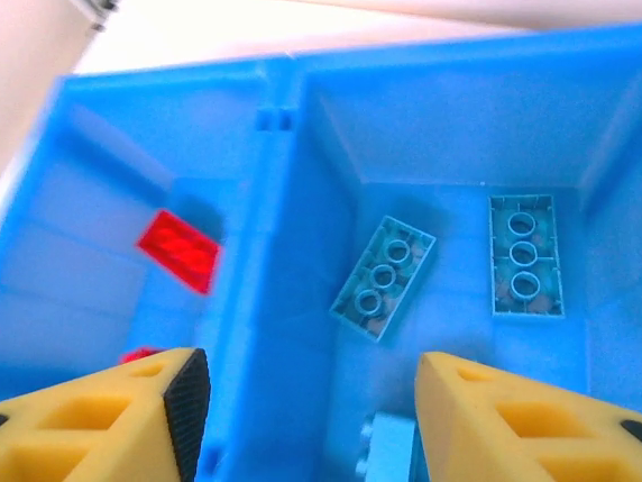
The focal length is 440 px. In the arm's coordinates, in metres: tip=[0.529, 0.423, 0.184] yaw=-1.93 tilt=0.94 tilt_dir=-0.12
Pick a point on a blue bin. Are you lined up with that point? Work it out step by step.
Blue bin: pixel (285, 155)
Where the gripper would land if it went straight down: (402, 397)
Gap right in the image ≈ -0.027 m
Gap up in the image ≈ 0.090 m
Image right, in the arm's axes = (cos(yaw), sin(yaw)) = (cos(-1.93), sin(-1.93)) = (-0.352, -0.936)
Image up, in the arm's axes = (-sin(yaw), cos(yaw)) = (0.936, -0.352)
Move = gap right × image right + gap up × image up = -0.027 × (-0.352, -0.936) + 0.090 × (0.936, -0.352) = (0.094, -0.006) m
Target = tip + move = (0.529, 0.423) + (0.094, -0.006) = (0.623, 0.417) m
Distance to move = √(0.094² + (-0.006)²) = 0.094 m
Lined up (within 0.02 m)? 0.094 ≥ 0.02, so no
